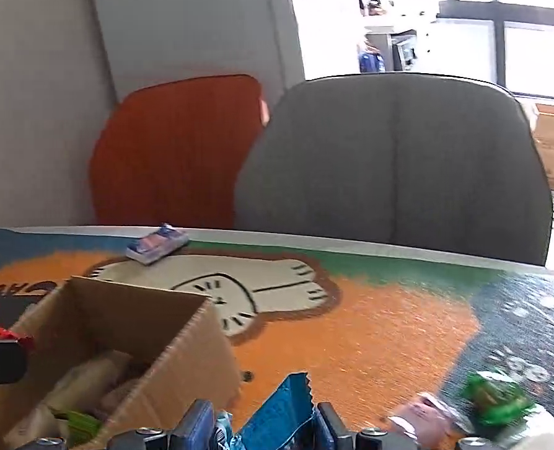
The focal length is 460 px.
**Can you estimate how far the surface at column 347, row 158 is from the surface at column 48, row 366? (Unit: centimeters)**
51.0 cm

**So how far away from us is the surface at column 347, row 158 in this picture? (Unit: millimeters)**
691 mm

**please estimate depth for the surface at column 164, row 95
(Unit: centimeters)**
99.1 cm

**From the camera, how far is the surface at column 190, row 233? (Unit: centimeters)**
61.8 cm

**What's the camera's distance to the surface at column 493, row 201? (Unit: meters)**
0.579 m

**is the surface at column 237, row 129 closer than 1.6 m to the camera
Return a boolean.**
true

